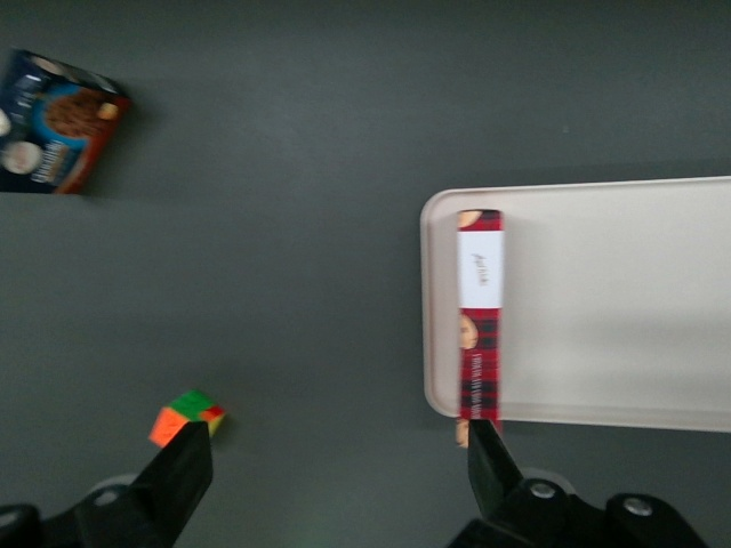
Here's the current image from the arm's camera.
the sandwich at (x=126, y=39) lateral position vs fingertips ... not in the image
the tray at (x=617, y=296) horizontal side vs hand ... right
